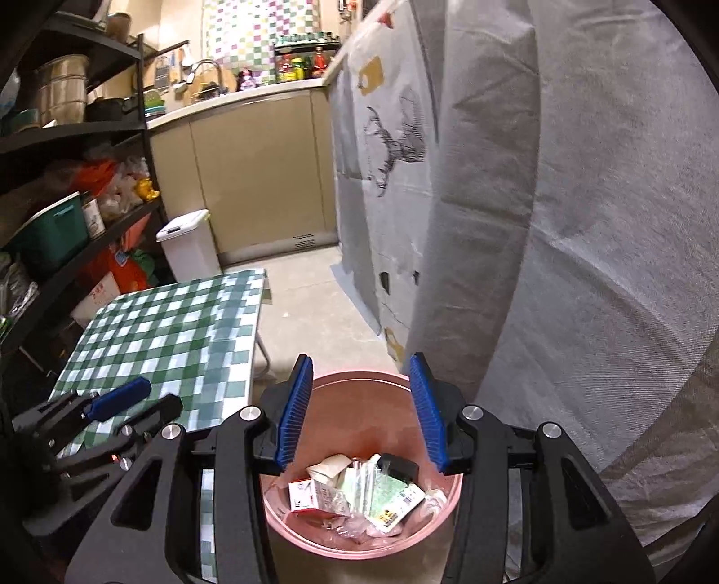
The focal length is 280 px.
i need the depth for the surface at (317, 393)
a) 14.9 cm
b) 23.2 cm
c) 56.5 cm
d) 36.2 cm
d) 36.2 cm
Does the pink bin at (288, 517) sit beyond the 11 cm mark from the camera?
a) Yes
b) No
a) Yes
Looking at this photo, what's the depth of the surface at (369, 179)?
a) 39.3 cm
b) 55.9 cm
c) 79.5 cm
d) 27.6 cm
b) 55.9 cm
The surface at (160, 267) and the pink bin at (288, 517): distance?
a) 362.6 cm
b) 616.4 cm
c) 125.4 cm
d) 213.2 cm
c) 125.4 cm
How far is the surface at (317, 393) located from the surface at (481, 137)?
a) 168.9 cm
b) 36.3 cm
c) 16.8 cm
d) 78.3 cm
b) 36.3 cm
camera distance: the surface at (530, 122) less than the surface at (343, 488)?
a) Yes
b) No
a) Yes
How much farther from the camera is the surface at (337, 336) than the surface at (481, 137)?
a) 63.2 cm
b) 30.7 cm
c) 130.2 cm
a) 63.2 cm
